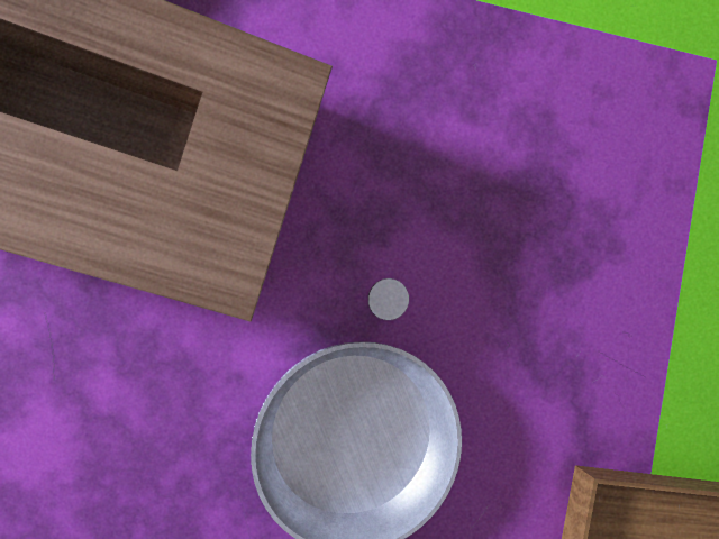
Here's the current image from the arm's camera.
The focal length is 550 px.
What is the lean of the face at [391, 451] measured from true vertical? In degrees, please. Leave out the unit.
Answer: 90
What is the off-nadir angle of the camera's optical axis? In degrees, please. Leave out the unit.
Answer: 11
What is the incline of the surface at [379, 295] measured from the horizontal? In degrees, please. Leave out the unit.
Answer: 0
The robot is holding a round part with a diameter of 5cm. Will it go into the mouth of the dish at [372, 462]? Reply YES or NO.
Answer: YES.
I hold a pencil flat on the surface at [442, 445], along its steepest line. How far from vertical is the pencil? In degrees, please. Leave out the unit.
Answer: 28
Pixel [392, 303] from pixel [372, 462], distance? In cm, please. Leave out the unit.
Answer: 8
